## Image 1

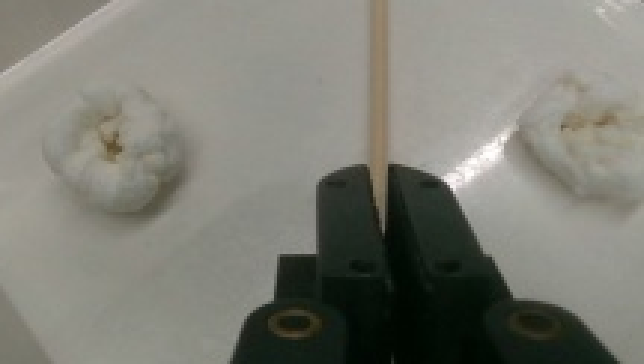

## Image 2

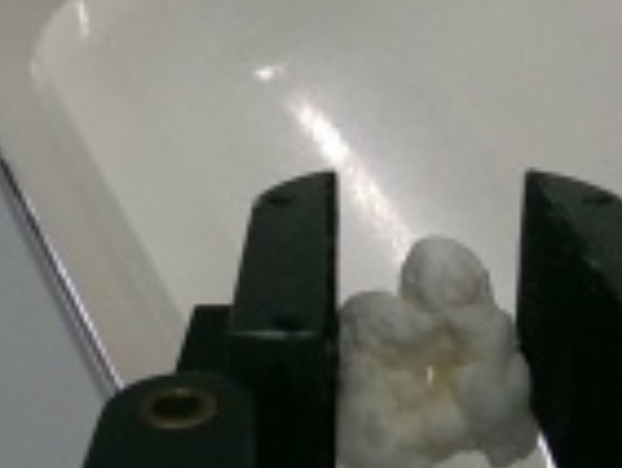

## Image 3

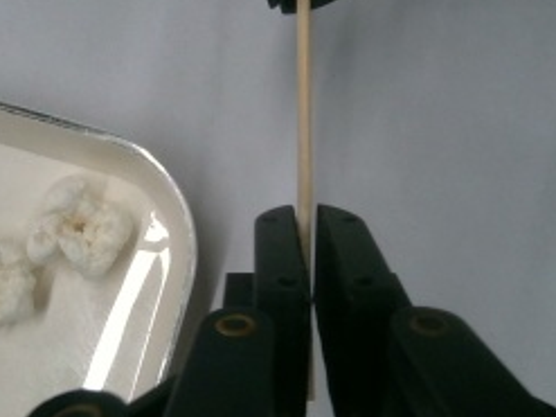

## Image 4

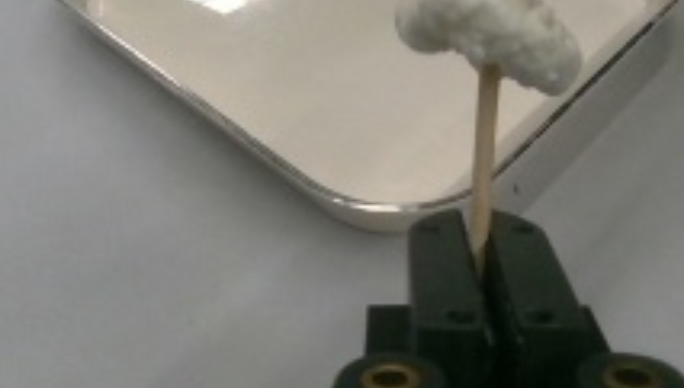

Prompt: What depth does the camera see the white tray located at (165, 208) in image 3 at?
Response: 13.1cm

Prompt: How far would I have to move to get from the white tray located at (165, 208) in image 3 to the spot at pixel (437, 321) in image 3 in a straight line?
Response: 8.3cm

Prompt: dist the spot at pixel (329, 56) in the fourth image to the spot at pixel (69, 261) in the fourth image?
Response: 8.9cm

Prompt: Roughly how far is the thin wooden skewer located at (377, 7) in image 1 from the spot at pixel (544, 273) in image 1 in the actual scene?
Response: 6.5cm

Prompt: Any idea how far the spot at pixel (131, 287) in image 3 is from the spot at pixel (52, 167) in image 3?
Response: 4.0cm

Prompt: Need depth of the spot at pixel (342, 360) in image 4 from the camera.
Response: 14.5cm

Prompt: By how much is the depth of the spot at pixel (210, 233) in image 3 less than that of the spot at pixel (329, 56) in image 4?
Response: 6.5cm

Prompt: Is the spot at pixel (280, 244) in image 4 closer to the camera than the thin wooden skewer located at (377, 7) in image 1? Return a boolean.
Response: false

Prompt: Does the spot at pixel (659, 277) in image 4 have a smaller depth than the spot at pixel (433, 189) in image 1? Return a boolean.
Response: false

